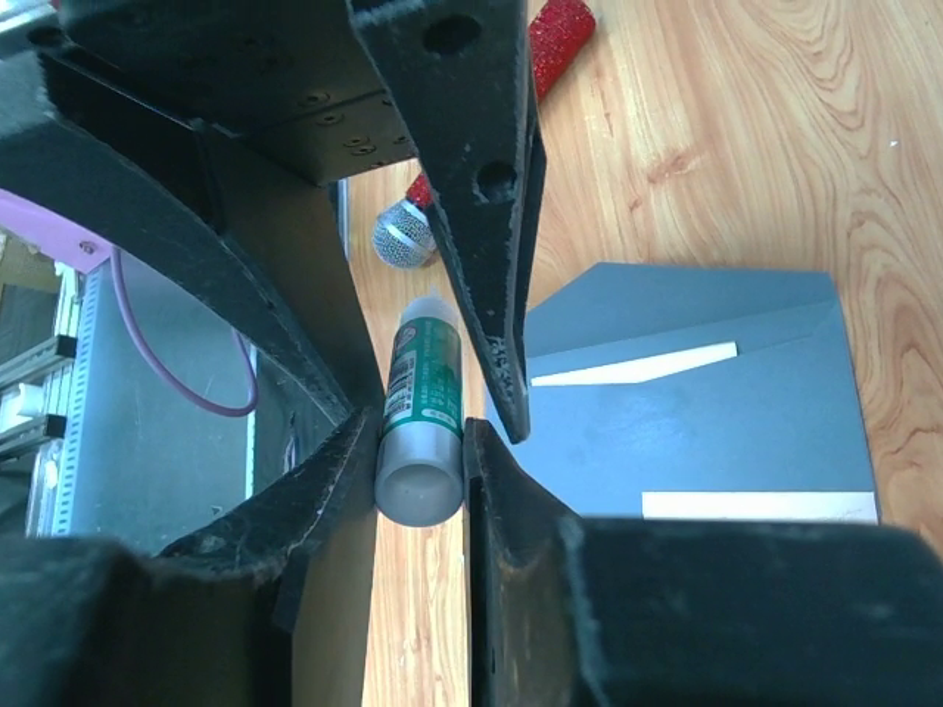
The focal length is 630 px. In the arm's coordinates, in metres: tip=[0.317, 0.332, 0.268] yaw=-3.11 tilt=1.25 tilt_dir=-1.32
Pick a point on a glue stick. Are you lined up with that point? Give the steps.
Glue stick: pixel (420, 445)
Where the gripper would land, going straight down: (422, 426)
Gap right in the image ≈ 0.010 m
Gap up in the image ≈ -0.007 m
Image right, in the arm's axes = (cos(yaw), sin(yaw)) = (cos(-3.11), sin(-3.11)) = (-1.000, -0.032)
Image up, in the arm's axes = (-sin(yaw), cos(yaw)) = (0.032, -1.000)
Move = gap right × image right + gap up × image up = 0.010 × (-1.000, -0.032) + (-0.007) × (0.032, -1.000) = (-0.010, 0.007) m
New position = tip + move = (0.317, 0.332) + (-0.010, 0.007) = (0.307, 0.339) m
Length of the move = √((-0.010)² + 0.007²) = 0.012 m
Lined up (within 0.02 m)? 0.012 < 0.02, so yes
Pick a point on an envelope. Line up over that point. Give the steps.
Envelope: pixel (699, 408)
Where the gripper would land, going straight down: (422, 426)
Gap right in the image ≈ 0.011 m
Gap up in the image ≈ 0.050 m
Image right, in the arm's axes = (cos(yaw), sin(yaw)) = (cos(-3.11), sin(-3.11)) = (-1.000, -0.032)
Image up, in the arm's axes = (-sin(yaw), cos(yaw)) = (0.032, -1.000)
Move = gap right × image right + gap up × image up = 0.011 × (-1.000, -0.032) + 0.050 × (0.032, -1.000) = (-0.009, -0.050) m
New position = tip + move = (0.317, 0.332) + (-0.009, -0.050) = (0.308, 0.282) m
Length of the move = √((-0.009)² + (-0.050)²) = 0.051 m
Lined up already (within 0.02 m)? 0.051 ≥ 0.02, so no
